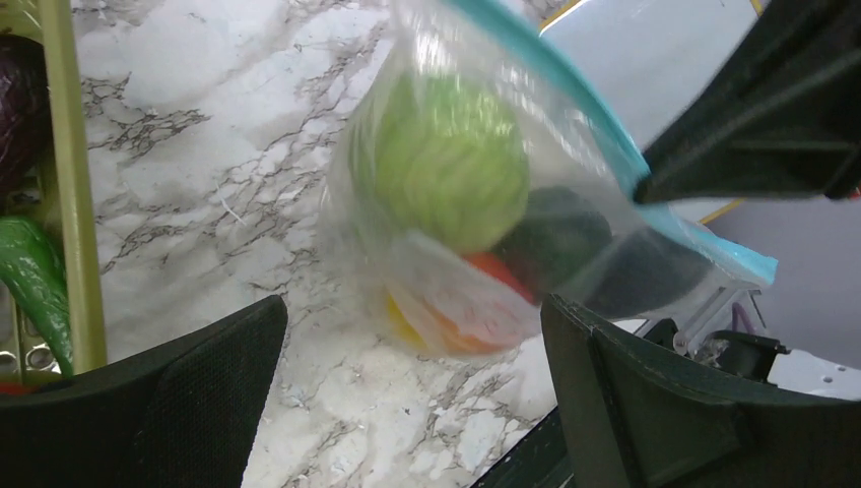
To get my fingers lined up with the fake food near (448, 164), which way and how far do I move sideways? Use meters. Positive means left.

-0.013

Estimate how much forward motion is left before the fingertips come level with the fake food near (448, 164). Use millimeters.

49

